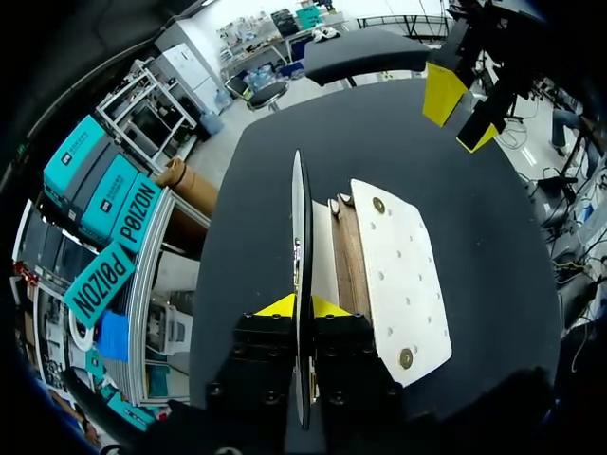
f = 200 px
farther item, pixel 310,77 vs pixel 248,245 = pixel 310,77
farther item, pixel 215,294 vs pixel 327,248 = pixel 215,294
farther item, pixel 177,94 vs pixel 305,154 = pixel 177,94
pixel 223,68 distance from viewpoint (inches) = 133.7
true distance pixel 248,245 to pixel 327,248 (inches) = 10.0
